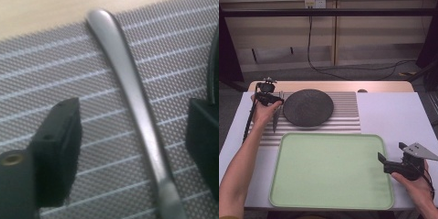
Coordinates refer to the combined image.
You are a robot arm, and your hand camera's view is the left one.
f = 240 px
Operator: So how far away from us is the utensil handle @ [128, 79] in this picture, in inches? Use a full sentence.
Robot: The utensil handle @ [128, 79] lies at roughly 5.2 in from the camera.
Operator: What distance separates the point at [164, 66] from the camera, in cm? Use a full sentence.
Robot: The point at [164, 66] appears at a camera distance of 13.5 cm.
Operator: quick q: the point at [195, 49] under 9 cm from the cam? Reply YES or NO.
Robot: NO.
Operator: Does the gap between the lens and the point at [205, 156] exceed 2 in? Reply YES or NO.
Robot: YES.
